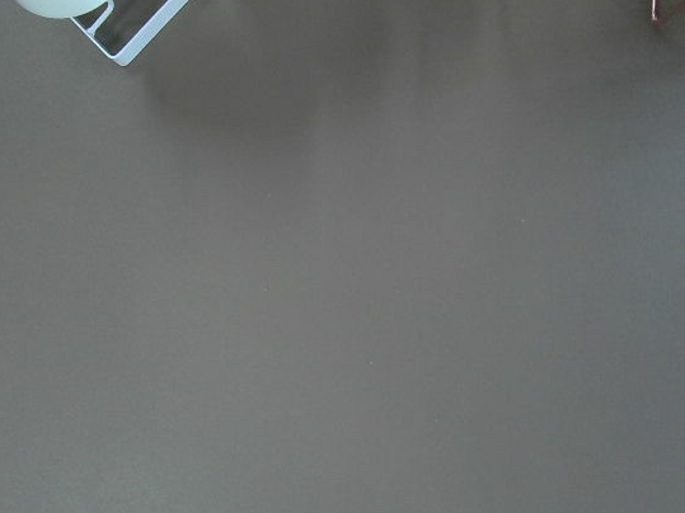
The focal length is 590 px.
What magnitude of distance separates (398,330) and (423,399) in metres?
0.044

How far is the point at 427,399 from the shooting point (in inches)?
13.90

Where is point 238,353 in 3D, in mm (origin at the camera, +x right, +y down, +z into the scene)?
(-65, 61, 367)

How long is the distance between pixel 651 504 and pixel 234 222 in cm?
29.8

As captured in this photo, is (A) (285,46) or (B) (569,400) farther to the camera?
(A) (285,46)

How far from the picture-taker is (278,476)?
36.0 centimetres

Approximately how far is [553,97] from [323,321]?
192 millimetres

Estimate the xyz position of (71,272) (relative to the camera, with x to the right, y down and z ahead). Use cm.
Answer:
(-17.4, 1.0, 38.1)

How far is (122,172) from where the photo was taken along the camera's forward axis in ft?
1.247

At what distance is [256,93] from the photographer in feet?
1.223

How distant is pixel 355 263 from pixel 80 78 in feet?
0.706

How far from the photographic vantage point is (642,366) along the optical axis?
341mm

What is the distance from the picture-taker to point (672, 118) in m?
0.345

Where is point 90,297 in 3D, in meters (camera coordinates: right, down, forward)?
(-0.161, 0.027, 0.379)

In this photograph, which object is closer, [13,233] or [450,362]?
[450,362]

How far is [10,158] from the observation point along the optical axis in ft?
1.274

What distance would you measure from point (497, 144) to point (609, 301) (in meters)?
0.113

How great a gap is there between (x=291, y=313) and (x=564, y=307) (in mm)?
163

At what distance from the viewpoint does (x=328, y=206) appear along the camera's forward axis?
0.365m

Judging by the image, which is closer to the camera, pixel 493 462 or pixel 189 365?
pixel 493 462

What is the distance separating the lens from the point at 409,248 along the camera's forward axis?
358mm
